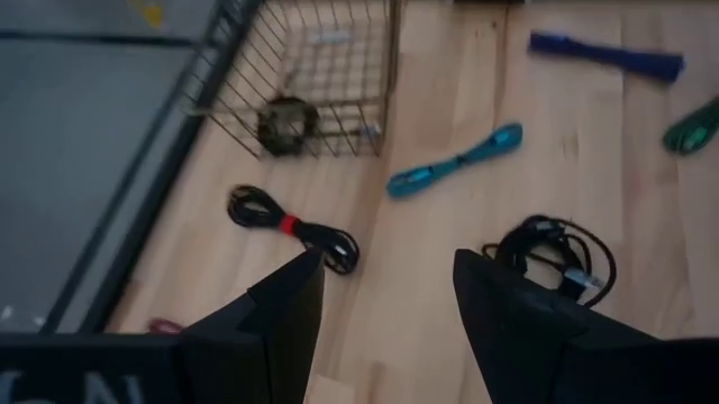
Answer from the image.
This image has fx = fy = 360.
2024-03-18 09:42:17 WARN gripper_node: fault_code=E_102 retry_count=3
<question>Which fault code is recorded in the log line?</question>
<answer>The recorded fault code is E_102.</answer>
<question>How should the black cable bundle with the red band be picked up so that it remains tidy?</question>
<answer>It should be grasped gently around the red band at its middle so that the loops stay together.</answer>
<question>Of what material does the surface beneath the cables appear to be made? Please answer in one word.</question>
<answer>Wood</answer>
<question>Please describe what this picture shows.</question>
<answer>The picture shows several bundled cables in black, teal, dark blue and green on a pale surface near a wire basket, with the dark fingers of a gripper in the foreground.</answer>
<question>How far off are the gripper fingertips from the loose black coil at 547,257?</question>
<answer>roughly 30.8 cm</answer>
